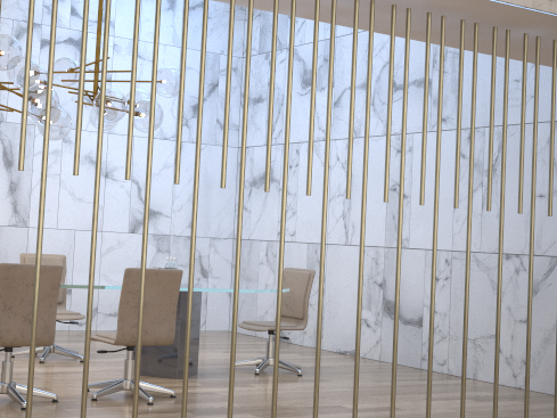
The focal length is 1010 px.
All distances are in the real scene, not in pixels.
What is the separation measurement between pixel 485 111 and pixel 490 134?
16.3ft

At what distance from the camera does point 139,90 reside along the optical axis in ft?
30.2

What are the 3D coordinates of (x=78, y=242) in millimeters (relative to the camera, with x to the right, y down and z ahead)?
(-2494, 415, 12434)

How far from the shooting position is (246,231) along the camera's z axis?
13576 millimetres

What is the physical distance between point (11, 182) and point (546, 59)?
7.22 metres

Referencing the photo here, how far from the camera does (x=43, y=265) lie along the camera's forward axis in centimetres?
694

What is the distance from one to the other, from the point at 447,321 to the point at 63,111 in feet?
15.4

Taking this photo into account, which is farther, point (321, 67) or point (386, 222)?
point (321, 67)

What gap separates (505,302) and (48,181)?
556cm

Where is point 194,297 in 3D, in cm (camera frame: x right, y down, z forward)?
(-76, 79, 904)

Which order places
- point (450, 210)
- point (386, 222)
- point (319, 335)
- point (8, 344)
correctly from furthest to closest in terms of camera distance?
point (386, 222), point (450, 210), point (8, 344), point (319, 335)

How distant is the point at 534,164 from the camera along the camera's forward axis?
5.69 meters

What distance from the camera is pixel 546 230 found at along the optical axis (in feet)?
31.7

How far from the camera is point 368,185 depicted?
1168 cm

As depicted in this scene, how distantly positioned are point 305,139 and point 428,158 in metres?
2.16

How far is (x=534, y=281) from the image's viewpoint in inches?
384

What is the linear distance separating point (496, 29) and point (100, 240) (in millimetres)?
7996

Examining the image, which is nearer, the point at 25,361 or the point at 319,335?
the point at 319,335

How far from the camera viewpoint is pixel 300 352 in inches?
460

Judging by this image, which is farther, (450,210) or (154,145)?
(154,145)

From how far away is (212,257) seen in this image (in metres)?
13.6

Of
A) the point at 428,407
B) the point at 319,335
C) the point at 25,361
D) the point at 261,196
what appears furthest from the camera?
the point at 261,196

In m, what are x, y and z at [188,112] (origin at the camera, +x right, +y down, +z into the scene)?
(-1.20, -1.29, 13.38)
